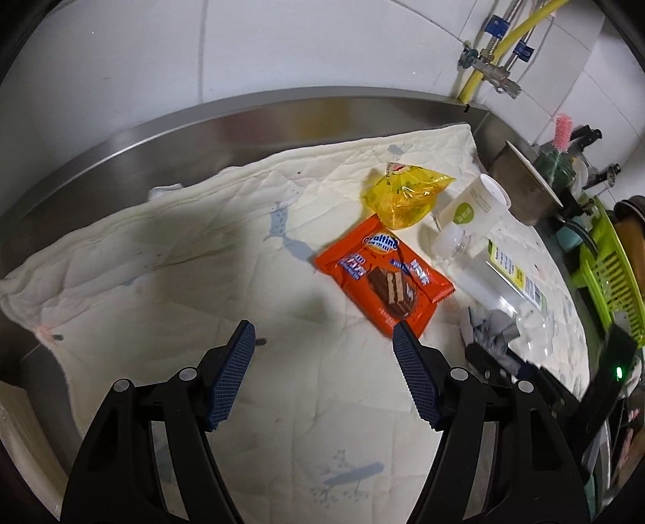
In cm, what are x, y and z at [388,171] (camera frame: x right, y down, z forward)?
(6.8, -9.5, 24.9)

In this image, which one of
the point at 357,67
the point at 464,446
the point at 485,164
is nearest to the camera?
the point at 464,446

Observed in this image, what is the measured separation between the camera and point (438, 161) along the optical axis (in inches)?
14.94

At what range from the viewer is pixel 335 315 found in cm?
20.1

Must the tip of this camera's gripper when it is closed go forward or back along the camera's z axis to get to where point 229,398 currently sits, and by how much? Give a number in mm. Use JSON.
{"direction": "back", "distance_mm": 55}

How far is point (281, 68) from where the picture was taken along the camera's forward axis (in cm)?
14.9

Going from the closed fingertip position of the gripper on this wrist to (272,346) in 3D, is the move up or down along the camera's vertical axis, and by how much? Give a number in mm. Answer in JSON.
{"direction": "down", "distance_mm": 29}

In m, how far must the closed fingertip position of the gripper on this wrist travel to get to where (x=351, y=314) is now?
0.08

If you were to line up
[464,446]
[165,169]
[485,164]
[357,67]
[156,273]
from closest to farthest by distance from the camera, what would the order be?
[464,446] → [165,169] → [156,273] → [357,67] → [485,164]

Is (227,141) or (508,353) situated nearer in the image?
(227,141)

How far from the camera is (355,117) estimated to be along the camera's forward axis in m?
0.22

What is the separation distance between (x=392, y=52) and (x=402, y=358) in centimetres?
28.2

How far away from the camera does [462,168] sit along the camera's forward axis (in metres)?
0.41

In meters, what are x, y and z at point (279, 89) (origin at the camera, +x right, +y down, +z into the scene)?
(-0.037, -0.138, 0.165)

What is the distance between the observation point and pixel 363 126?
0.764ft

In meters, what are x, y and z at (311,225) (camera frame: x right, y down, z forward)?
(-0.013, -0.034, 0.241)

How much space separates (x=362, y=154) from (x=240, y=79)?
165 millimetres

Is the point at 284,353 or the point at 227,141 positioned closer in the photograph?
the point at 227,141

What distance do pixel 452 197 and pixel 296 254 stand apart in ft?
0.90

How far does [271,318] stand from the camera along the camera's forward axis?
0.19m

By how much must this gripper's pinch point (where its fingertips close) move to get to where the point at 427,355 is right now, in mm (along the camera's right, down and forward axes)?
(39, 1, -47)

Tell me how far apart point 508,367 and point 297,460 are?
0.19m

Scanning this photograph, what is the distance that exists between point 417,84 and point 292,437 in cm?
40.9

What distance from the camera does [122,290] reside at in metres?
0.15

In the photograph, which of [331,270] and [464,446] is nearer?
[464,446]

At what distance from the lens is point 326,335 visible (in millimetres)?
191

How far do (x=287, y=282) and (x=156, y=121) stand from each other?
161 mm
